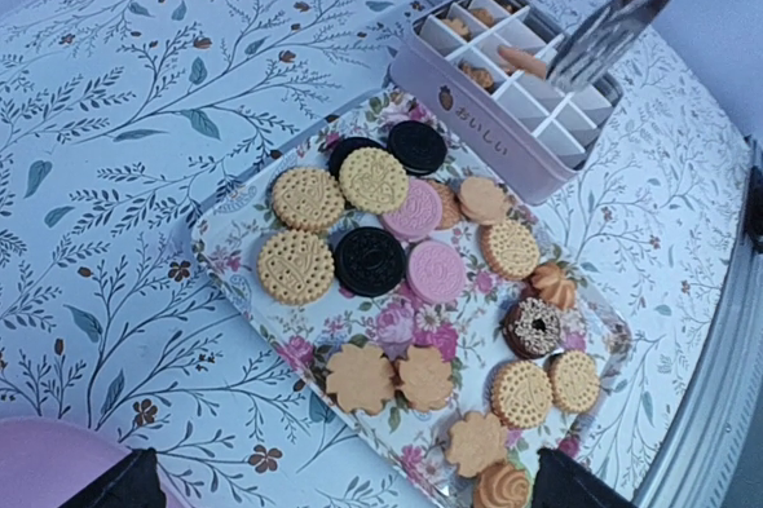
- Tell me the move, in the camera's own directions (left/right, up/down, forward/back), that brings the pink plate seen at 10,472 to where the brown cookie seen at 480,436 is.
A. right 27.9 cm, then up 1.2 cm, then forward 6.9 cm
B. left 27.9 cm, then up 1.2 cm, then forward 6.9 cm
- A. right 27.9 cm, then up 1.2 cm, then forward 6.9 cm
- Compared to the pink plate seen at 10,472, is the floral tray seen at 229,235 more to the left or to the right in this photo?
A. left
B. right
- B. right
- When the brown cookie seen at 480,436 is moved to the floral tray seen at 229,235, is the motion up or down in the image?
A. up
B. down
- A. up
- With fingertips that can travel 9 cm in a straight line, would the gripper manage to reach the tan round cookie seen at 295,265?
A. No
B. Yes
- A. No
